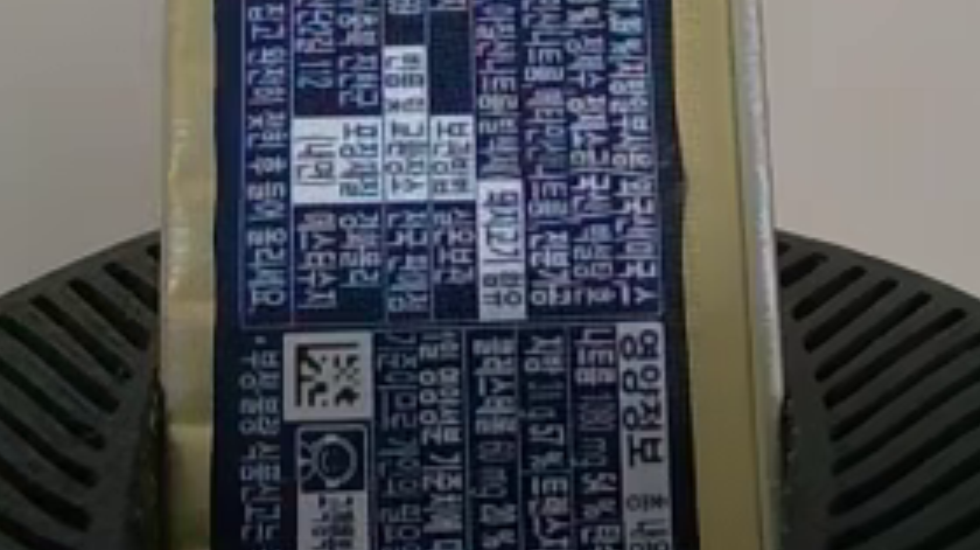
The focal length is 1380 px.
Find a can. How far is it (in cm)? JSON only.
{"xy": [474, 352], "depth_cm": 10.1}
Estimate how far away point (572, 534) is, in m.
0.100
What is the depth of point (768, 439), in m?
0.101
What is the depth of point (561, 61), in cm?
10.5
